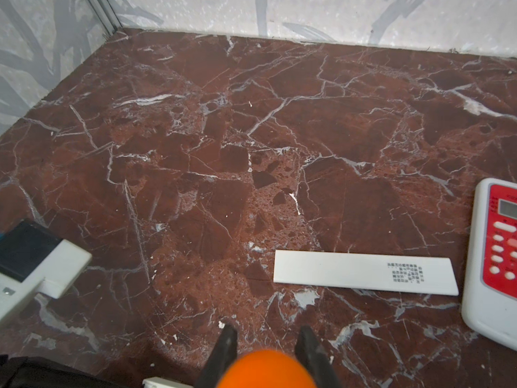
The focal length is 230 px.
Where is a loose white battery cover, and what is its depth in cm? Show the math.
Position in the image: (364, 272)
Edges: (274, 264), (454, 277)
Apparent span = √((454 - 274)² + (277 - 264)²) = 180 px
Real span ≈ 15.2 cm
Depth = focal length × real span / apparent span = 230 × 15.2 / 180 = 19.4 cm
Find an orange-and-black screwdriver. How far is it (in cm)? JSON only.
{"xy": [264, 379], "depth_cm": 6.3}
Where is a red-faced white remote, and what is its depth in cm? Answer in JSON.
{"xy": [515, 267], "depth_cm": 18.2}
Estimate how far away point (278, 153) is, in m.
0.289
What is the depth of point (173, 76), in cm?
40.2
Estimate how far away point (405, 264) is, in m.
0.203
